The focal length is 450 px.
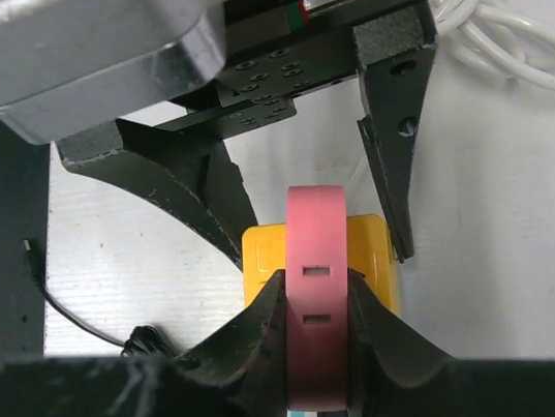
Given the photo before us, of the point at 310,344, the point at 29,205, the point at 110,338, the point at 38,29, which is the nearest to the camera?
the point at 38,29

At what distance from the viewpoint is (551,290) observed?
0.719 ft

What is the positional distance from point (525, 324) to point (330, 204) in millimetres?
167

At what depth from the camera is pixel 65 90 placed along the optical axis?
0.084 metres

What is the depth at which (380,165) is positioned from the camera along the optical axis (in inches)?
6.19

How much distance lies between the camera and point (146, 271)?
284 millimetres

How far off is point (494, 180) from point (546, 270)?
5.5 cm

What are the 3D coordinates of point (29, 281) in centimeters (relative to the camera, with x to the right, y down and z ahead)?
(-16.2, 4.9, 30.7)

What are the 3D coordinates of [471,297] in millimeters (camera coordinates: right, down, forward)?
(105, 48, 229)

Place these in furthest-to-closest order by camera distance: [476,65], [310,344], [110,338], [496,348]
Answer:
[110,338], [476,65], [496,348], [310,344]

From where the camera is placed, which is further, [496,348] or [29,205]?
[29,205]

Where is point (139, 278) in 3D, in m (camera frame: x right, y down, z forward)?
(-0.085, 0.044, 0.284)

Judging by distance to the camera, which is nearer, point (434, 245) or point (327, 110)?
point (434, 245)

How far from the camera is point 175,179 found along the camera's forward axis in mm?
155

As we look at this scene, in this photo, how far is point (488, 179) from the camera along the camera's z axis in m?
0.238

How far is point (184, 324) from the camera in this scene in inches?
10.64

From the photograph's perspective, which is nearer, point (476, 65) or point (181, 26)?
point (181, 26)

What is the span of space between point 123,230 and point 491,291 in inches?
8.81

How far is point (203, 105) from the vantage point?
6.73 inches

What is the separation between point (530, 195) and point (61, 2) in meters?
0.235

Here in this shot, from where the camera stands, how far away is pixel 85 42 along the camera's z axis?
0.247ft

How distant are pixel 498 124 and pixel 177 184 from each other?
0.185m

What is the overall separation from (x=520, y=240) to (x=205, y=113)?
176 millimetres
